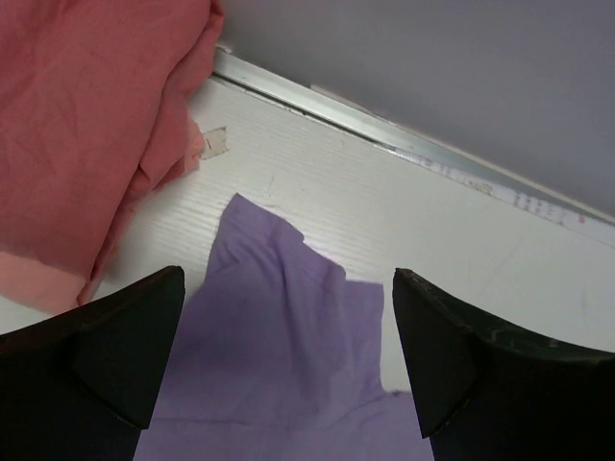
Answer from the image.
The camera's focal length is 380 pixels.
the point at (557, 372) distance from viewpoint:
2.1 inches
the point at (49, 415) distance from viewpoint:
2.8 inches
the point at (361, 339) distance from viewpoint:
12.3 inches
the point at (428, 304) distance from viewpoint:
4.2 inches
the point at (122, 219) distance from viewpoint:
8.8 inches
